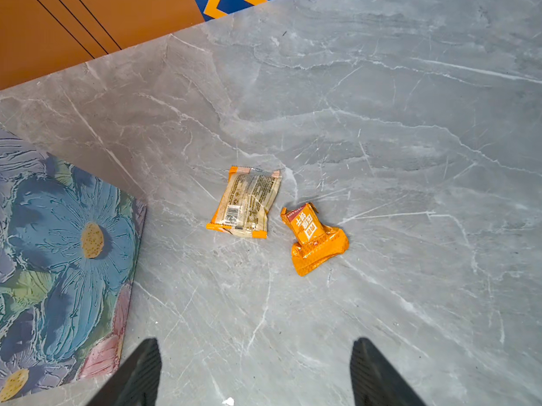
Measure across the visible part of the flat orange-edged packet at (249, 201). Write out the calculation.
Physical size ≈ 6.4 cm
Edges: (223, 194), (270, 207)
Apparent size = sqrt((270 - 223)^2 + (207 - 194)^2) = 49 px
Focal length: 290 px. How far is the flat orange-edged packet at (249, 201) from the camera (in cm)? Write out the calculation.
Depth = focal length * physical size / apparent size = 290 * 6.4 / 49 = 37.9 cm
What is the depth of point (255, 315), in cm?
34.8
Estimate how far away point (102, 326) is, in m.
0.33
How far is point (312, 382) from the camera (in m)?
0.31
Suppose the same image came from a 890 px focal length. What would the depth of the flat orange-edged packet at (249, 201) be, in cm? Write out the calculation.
Depth = focal length * physical size / apparent size = 890 * 6.4 / 49 = 116.2 cm
